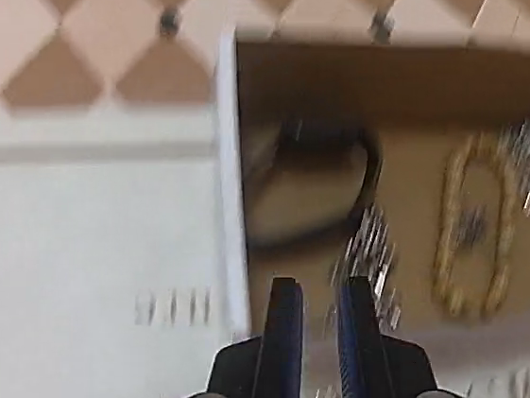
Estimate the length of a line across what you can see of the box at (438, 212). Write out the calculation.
Actual span ≈ 13.4 cm
Opposite edges: (432, 340), (447, 45)
Apparent span = √((447 - 432)² + (340 - 45)²) = 295 px
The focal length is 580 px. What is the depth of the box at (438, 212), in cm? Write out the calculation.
Distance = focal length · actual span / apparent span = 580 · 13.4 / 295 = 26.3 cm
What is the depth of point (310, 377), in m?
0.24
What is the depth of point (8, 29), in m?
0.28
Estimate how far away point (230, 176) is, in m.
0.19
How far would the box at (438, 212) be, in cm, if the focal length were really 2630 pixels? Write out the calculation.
Distance = focal length · actual span / apparent span = 2630 · 13.4 / 295 = 119.5 cm
